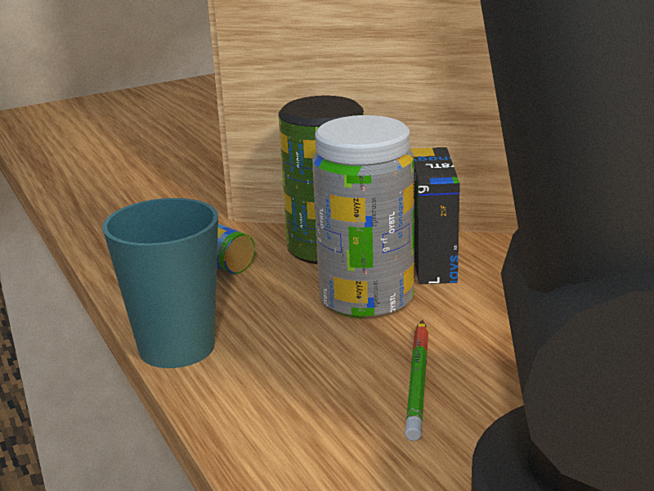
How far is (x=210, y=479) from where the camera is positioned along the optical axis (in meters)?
0.533

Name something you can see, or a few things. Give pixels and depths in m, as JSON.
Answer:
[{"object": "pencil", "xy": [417, 383], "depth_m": 0.593}, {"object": "box", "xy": [436, 216], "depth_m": 0.702}]

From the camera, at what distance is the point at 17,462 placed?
5.473 feet

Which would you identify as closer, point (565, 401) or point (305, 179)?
point (565, 401)

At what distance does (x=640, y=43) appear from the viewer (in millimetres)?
347

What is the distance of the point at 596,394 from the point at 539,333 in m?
0.034

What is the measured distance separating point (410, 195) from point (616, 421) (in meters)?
0.289

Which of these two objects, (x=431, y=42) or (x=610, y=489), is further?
(x=431, y=42)

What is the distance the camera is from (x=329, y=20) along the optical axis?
75.2 cm

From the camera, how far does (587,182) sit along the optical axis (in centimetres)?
37.2

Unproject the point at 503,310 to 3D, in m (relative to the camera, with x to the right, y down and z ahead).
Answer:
(0.127, 0.047, 0.687)

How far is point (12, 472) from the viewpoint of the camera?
64.75 inches

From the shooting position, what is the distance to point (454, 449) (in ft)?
1.794

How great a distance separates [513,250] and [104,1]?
86.0cm

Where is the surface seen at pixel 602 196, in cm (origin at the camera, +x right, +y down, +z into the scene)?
(10.8, -1.9, 37.2)

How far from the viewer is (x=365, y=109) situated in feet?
2.554

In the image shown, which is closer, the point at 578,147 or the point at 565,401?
the point at 578,147

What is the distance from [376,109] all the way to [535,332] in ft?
1.346
